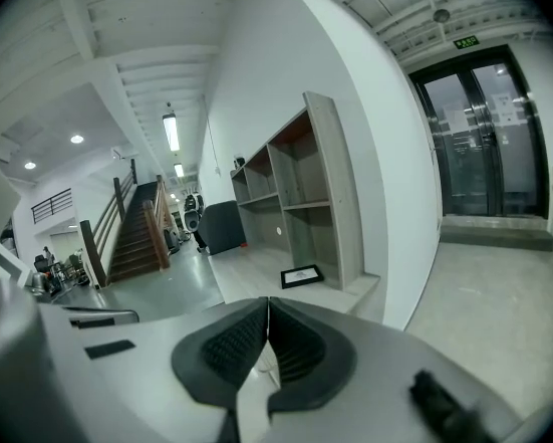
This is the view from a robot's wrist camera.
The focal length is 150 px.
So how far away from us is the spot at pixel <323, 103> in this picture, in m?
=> The depth is 0.386 metres.
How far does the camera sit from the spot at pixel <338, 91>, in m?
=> I'd say 0.382 metres.
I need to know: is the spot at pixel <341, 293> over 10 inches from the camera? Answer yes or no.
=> Yes
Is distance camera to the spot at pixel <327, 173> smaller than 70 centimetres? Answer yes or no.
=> Yes
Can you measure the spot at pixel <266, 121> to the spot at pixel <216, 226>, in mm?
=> Somewhere around 862 millimetres.
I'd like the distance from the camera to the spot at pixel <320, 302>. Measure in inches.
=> 15.9 inches from the camera.
